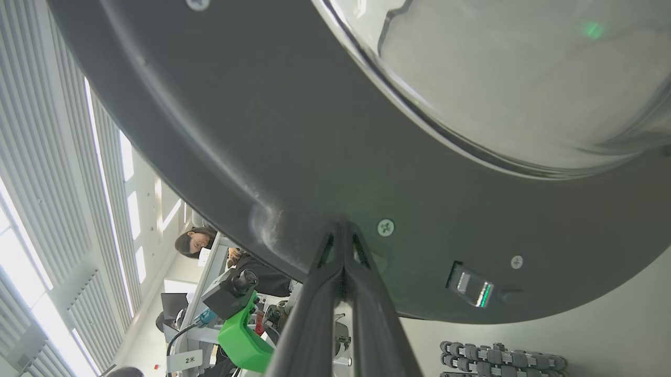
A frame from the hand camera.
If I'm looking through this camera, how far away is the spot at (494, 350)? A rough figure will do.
60 cm.

